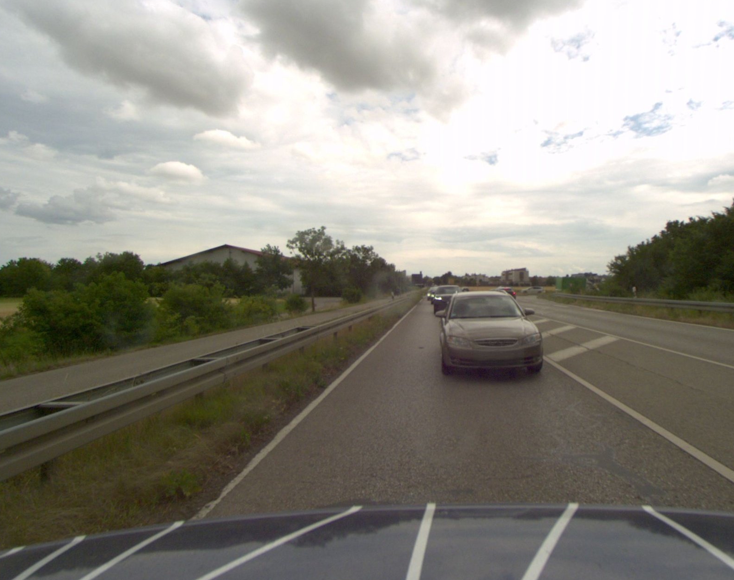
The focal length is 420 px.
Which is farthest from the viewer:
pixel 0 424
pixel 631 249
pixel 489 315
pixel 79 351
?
pixel 631 249

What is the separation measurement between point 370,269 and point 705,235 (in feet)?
158

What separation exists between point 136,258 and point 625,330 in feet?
254

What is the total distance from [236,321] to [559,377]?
60.7 feet

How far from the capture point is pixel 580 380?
6.60 m

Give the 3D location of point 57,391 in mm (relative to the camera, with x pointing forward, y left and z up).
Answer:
(8461, 5373, -1807)

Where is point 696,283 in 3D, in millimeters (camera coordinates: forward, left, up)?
(23154, -20476, 384)

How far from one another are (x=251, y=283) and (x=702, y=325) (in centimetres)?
6602

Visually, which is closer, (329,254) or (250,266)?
(329,254)

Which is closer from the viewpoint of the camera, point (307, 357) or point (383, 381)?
point (383, 381)

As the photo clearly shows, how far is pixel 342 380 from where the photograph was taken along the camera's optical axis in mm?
7899

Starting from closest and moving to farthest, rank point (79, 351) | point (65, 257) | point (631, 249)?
point (79, 351) → point (631, 249) → point (65, 257)

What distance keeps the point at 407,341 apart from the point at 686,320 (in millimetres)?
10868

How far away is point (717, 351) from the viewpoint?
855 centimetres

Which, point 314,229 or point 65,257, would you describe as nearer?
point 314,229

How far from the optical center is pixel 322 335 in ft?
31.1

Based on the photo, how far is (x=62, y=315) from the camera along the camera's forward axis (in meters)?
12.9

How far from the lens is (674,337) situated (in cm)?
1102

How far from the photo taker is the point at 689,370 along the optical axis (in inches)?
271

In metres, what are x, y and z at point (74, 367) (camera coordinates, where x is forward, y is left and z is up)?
(10.78, 6.49, -1.78)

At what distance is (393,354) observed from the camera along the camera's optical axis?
1070cm

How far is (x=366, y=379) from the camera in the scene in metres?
7.85

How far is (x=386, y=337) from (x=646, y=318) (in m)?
11.8
